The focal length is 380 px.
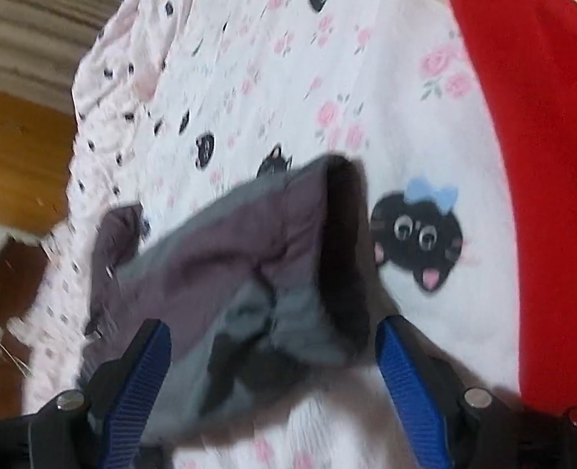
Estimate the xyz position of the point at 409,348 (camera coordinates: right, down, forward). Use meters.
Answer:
(0.031, 0.029, 0.091)

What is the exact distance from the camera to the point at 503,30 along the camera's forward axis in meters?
0.08

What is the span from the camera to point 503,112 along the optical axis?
79mm

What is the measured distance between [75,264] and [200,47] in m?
0.83

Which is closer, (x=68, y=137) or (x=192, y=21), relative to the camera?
(x=192, y=21)

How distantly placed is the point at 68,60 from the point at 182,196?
2.06 metres

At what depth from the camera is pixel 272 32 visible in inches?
10.57

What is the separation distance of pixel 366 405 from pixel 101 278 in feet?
1.80

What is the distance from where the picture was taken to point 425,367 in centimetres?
8.3

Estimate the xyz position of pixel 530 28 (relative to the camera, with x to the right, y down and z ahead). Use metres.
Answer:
(0.060, -0.050, 0.070)

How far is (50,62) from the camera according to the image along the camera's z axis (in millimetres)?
1740

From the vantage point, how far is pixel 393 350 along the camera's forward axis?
0.10 m

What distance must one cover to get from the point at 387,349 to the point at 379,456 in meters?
0.04

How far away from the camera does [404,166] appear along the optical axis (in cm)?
11.7

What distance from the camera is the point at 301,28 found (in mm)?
226

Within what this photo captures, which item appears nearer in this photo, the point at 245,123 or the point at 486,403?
the point at 486,403

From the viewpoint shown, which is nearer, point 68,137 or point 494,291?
point 494,291

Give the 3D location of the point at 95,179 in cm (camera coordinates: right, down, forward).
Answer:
(-51.9, -14.6, 93.4)

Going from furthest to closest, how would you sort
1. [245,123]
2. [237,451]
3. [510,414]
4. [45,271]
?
[45,271] > [245,123] > [237,451] > [510,414]

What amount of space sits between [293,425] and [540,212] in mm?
116

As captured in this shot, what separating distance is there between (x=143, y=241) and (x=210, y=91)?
20.4 centimetres

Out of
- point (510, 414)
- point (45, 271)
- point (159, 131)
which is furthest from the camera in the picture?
point (45, 271)

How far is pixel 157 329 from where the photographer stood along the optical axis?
0.10m
